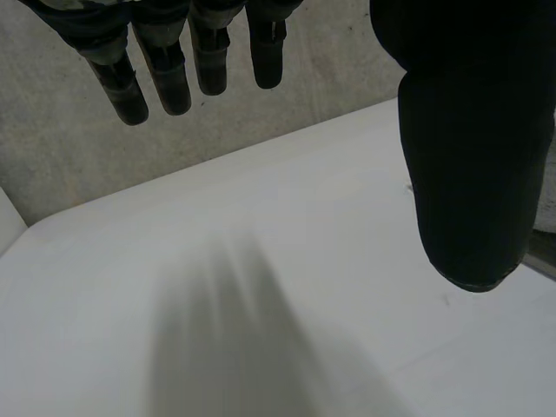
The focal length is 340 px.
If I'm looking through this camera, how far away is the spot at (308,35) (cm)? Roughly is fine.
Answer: It's 62cm away.
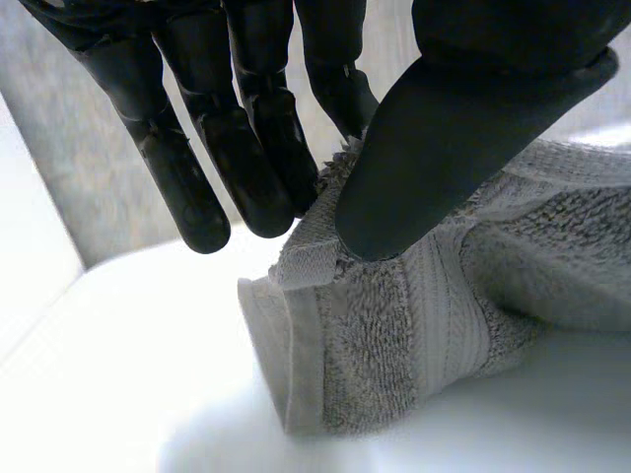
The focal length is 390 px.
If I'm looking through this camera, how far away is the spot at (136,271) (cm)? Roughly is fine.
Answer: It's 52cm away.
